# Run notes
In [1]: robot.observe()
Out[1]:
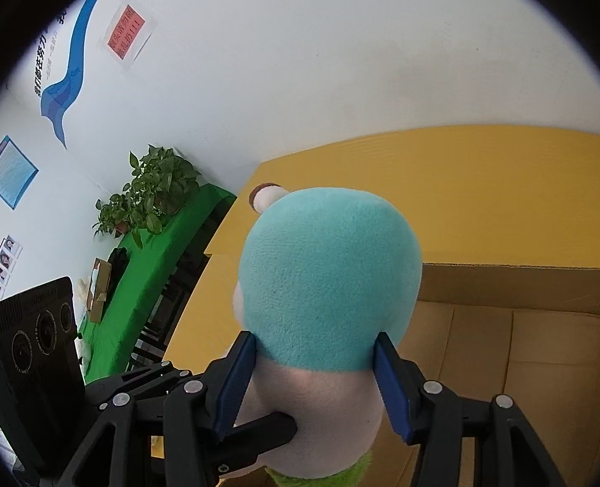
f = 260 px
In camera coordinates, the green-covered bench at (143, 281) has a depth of 873 millimeters.
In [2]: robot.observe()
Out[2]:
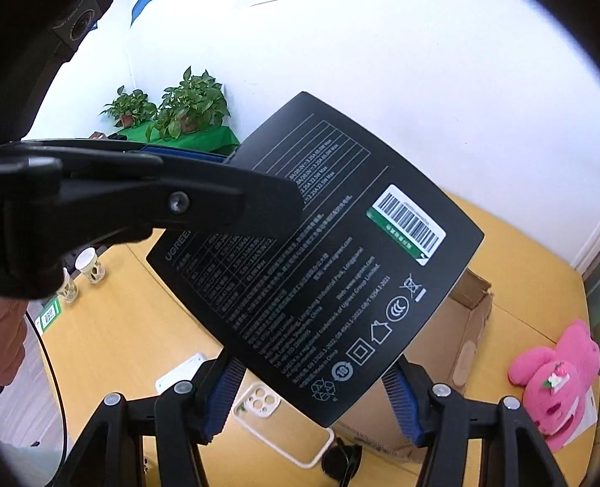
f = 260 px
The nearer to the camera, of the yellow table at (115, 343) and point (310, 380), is point (310, 380).
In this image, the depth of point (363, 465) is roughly 278 millimeters.
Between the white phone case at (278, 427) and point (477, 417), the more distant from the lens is the white phone case at (278, 427).
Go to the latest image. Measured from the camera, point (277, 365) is 93 millimeters away.
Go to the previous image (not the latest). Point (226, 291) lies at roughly 537 millimeters from the camera.
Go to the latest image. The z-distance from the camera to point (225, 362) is 93 millimeters.
